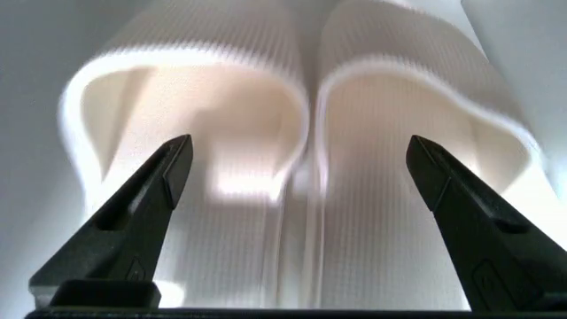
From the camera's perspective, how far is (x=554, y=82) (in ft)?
0.72

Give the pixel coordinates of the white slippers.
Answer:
(265,105)
